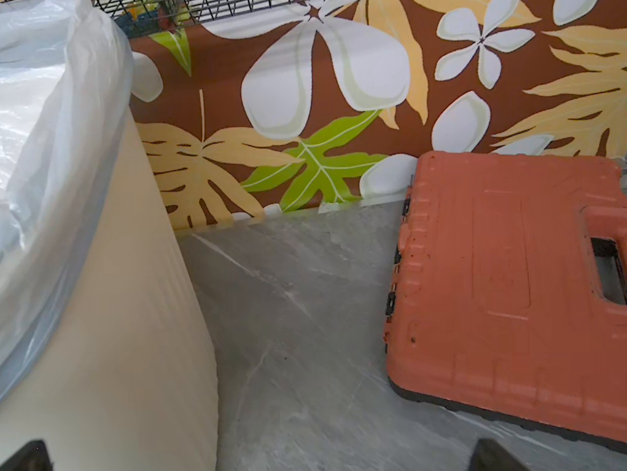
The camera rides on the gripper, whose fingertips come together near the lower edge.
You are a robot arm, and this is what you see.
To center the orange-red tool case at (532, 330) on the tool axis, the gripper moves 20.9 cm to the right and 11.6 cm down.
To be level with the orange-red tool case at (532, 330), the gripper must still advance 18.6 cm.
